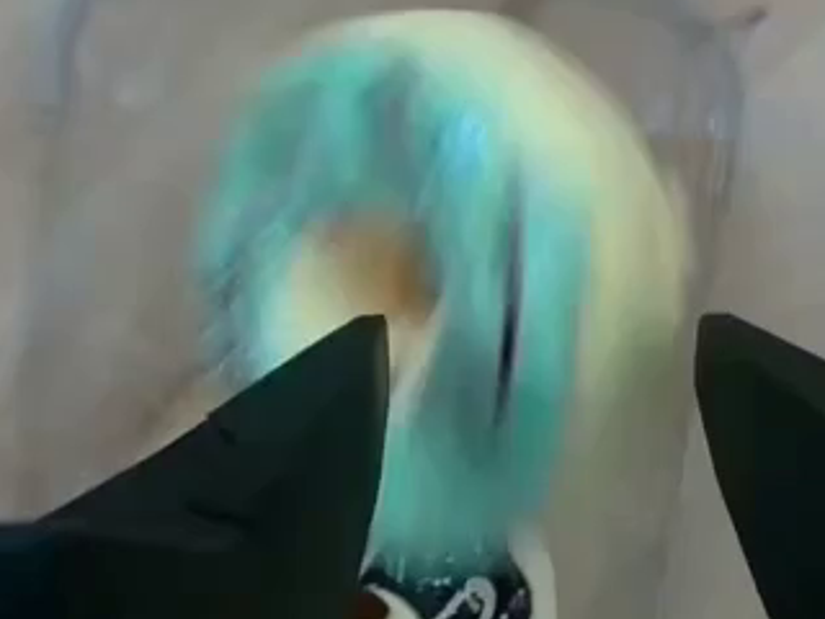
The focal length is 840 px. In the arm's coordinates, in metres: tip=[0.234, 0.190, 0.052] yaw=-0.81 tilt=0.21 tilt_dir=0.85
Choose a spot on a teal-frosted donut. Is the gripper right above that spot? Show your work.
Teal-frosted donut: at (444, 284)
Going straight down, the gripper lands at: (536, 277)
Gap right in the image ≈ -0.016 m
Gap up in the image ≈ -0.003 m
Image right, in the arm's axes = (cos(yaw), sin(yaw)) = (cos(-0.81), sin(-0.81)) = (0.689, -0.724)
Image up, in the arm's axes = (-sin(yaw), cos(yaw)) = (0.724, 0.689)
Move = gap right × image right + gap up × image up = -0.016 × (0.689, -0.724) + (-0.003) × (0.724, 0.689) = (-0.013, 0.010) m
Target = tip + move = (0.234, 0.190) + (-0.013, 0.010) = (0.221, 0.200) m
Length of the move = √((-0.013)² + 0.010²) = 0.016 m
Lined up (within 0.02 m)? 0.016 < 0.02, so yes
